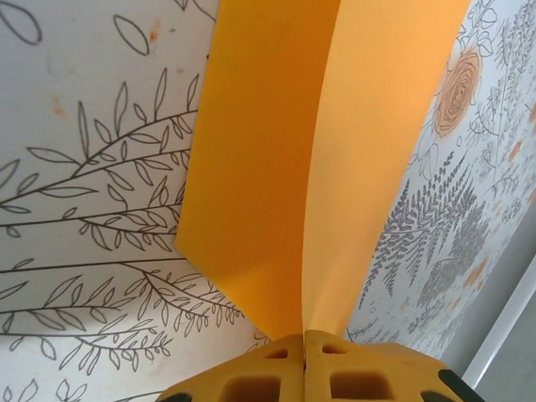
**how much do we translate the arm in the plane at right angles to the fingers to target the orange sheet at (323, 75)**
3 millimeters to the right; 66 millimeters up.

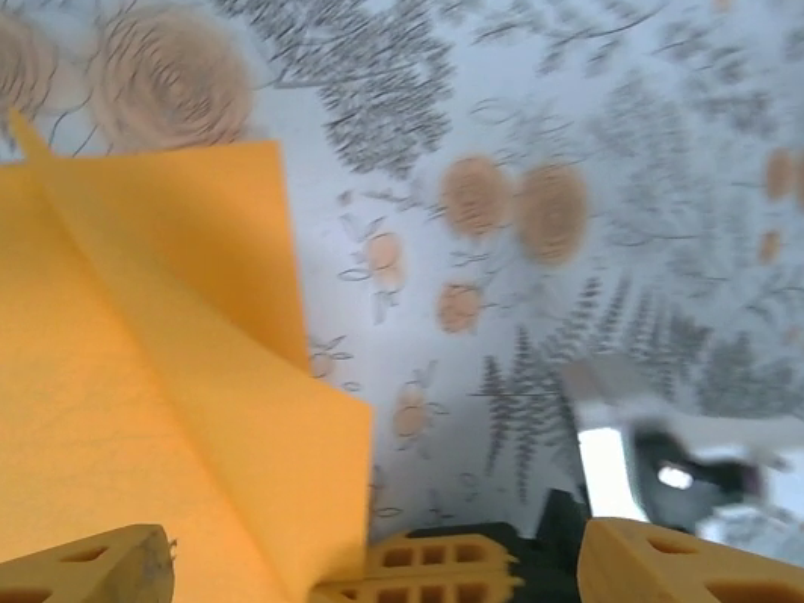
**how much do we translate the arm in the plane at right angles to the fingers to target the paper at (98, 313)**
70 millimeters to the left; 10 millimeters up.

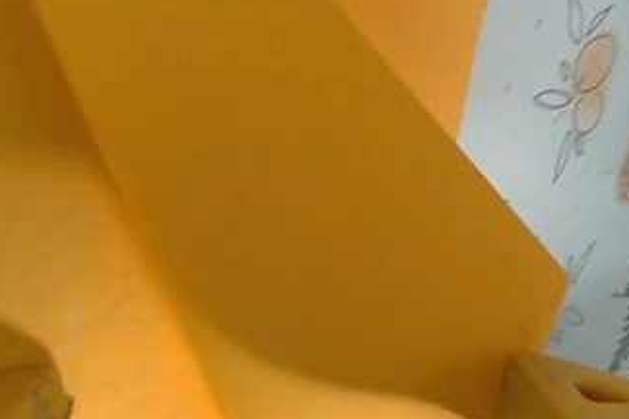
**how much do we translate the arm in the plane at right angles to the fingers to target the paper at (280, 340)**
0 millimeters to the right; 5 millimeters up.

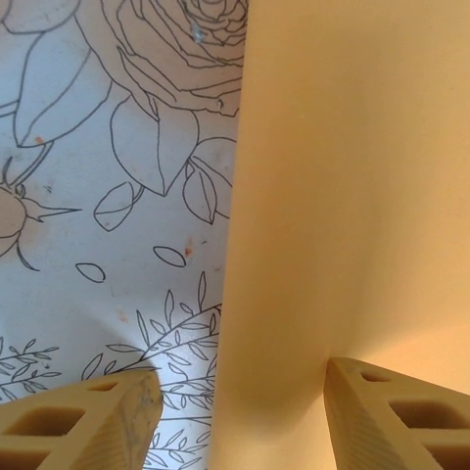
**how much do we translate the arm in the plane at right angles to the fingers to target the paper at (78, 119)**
27 millimeters to the left; 61 millimeters up.

